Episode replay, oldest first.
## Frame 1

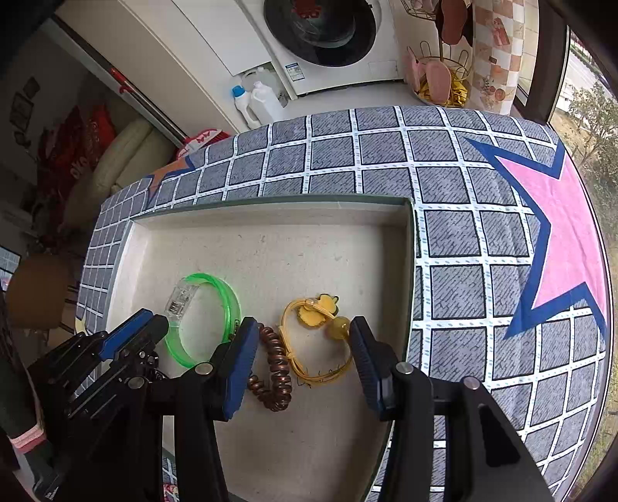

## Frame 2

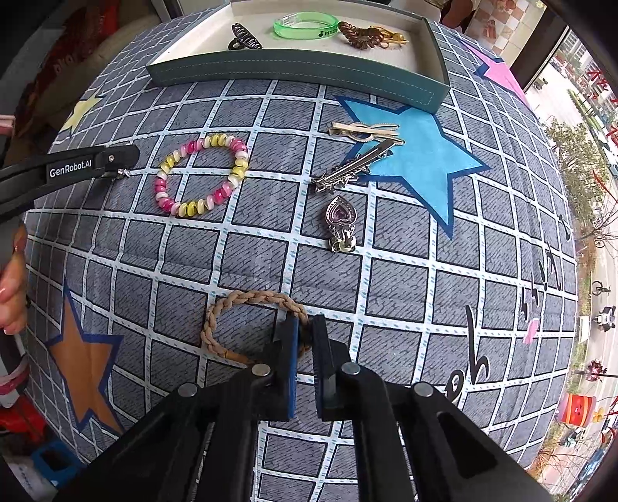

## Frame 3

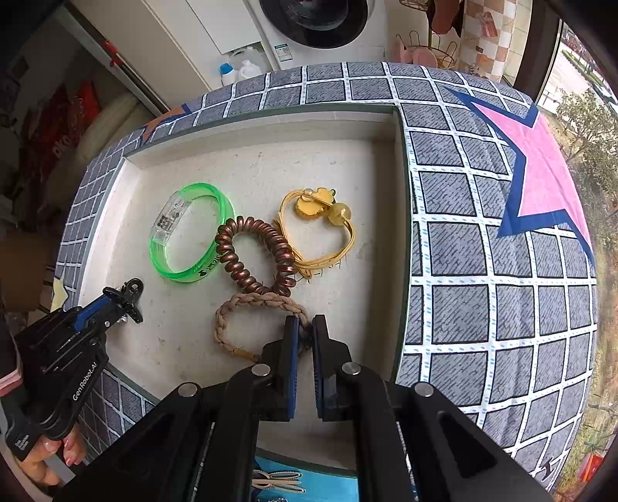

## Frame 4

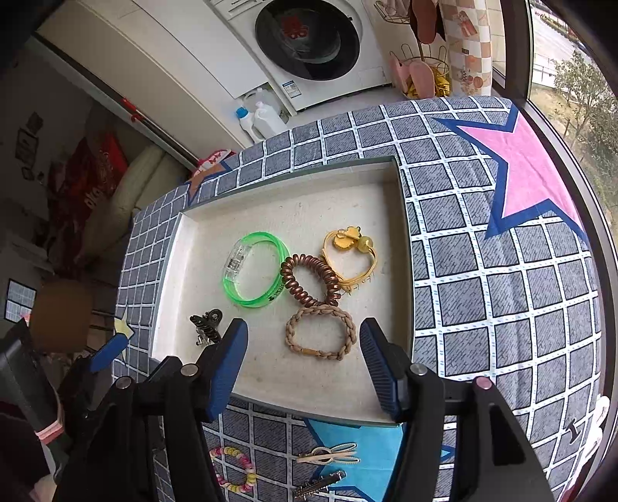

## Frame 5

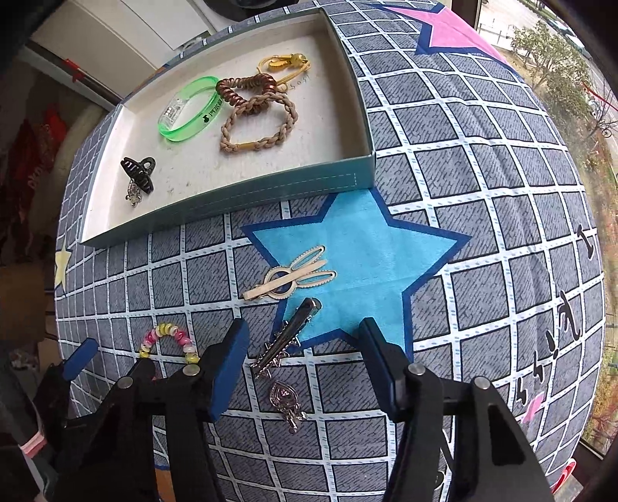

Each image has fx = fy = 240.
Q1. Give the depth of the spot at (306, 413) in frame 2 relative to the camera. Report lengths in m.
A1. ~0.124 m

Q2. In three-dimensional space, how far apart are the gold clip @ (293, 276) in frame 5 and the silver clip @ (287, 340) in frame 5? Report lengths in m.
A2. ~0.037 m

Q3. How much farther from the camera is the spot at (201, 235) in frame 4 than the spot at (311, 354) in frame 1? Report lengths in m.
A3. 0.172 m

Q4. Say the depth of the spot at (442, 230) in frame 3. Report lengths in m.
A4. ~0.128 m

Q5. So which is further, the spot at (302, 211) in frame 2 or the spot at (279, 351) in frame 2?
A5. the spot at (302, 211) in frame 2

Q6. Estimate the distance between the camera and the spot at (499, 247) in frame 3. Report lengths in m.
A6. ~0.114 m

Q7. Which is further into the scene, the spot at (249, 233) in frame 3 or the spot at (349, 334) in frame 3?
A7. the spot at (249, 233) in frame 3

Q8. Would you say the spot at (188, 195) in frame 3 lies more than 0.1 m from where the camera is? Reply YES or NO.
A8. YES

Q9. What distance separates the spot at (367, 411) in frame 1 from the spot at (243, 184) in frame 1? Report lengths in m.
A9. ~0.212 m

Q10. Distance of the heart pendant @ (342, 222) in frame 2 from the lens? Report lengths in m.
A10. ~0.143 m

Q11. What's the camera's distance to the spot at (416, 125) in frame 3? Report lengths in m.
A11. ~0.150 m

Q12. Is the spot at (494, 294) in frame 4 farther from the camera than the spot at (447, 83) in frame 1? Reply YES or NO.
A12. NO

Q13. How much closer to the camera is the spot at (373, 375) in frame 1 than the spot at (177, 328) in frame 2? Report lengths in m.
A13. 0.061 m

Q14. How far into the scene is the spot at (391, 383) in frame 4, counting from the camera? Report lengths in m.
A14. ~0.070 m

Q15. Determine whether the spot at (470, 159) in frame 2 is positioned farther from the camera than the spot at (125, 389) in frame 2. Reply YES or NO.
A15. YES

